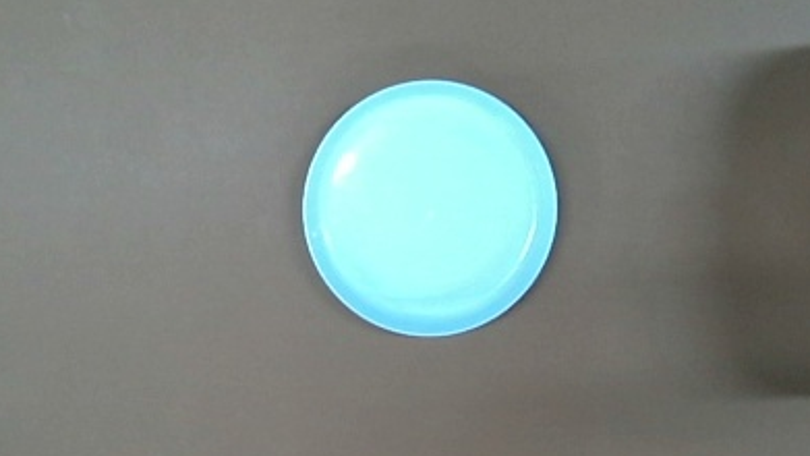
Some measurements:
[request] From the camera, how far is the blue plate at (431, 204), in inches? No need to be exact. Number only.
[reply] 23
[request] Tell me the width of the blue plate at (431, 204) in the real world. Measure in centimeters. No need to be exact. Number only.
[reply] 18
